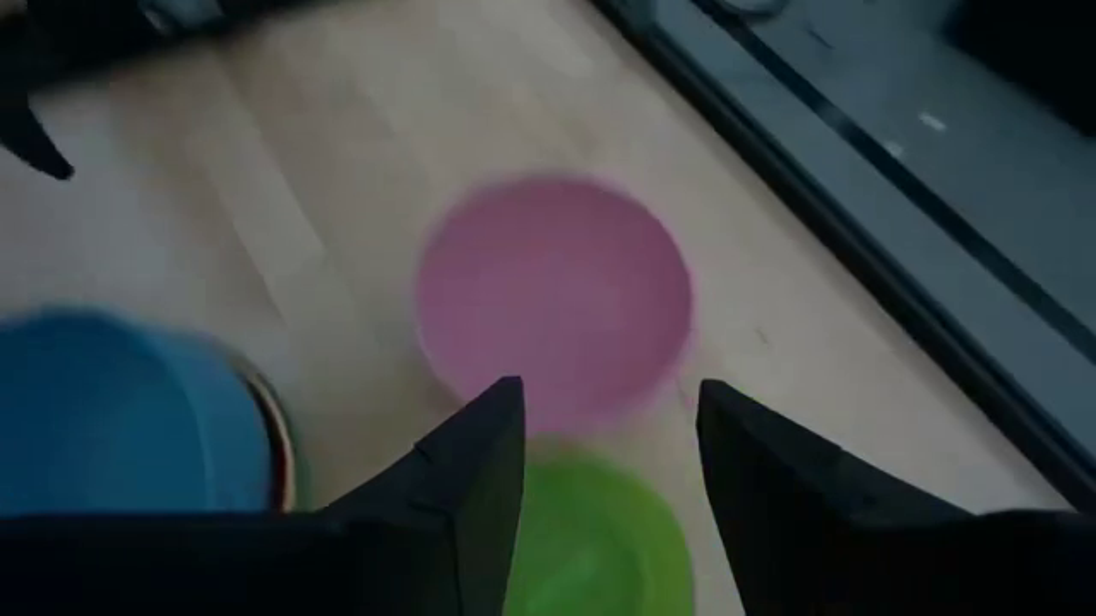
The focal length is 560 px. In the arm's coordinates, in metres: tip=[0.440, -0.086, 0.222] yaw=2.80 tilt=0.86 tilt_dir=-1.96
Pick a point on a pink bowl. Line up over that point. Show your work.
Pink bowl: pixel (553, 291)
Where the gripper would land: (549, 537)
Gap right in the picture ≈ 0.001 m
Gap up in the picture ≈ 0.146 m
Picture right, in the arm's axes = (cos(yaw), sin(yaw)) = (cos(2.80), sin(2.80)) = (-0.942, 0.335)
Picture up, in the arm's axes = (-sin(yaw), cos(yaw)) = (-0.335, -0.942)
Move = gap right × picture right + gap up × picture up = 0.001 × (-0.942, 0.335) + 0.146 × (-0.335, -0.942) = (-0.050, -0.137) m
Goal = tip + move = (0.440, -0.086) + (-0.050, -0.137) = (0.390, -0.223) m
Length of the move = √((-0.050)² + (-0.137)²) = 0.146 m
Lined up already (within 0.02 m)? 0.146 ≥ 0.02, so no
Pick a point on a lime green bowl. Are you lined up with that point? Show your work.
Lime green bowl: pixel (603, 565)
Where the gripper would land: (549, 537)
Gap right in the picture ≈ 0.029 m
Gap up in the picture ≈ -0.014 m
Picture right, in the arm's axes = (cos(yaw), sin(yaw)) = (cos(2.80), sin(2.80)) = (-0.942, 0.335)
Picture up, in the arm's axes = (-sin(yaw), cos(yaw)) = (-0.335, -0.942)
Move = gap right × picture right + gap up × picture up = 0.029 × (-0.942, 0.335) + (-0.014) × (-0.335, -0.942) = (-0.023, 0.023) m
Goal = tip + move = (0.440, -0.086) + (-0.023, 0.023) = (0.417, -0.063) m
Length of the move = √((-0.023)² + 0.023²) = 0.033 m
Lined up (within 0.02 m)? 0.033 ≥ 0.02, so no
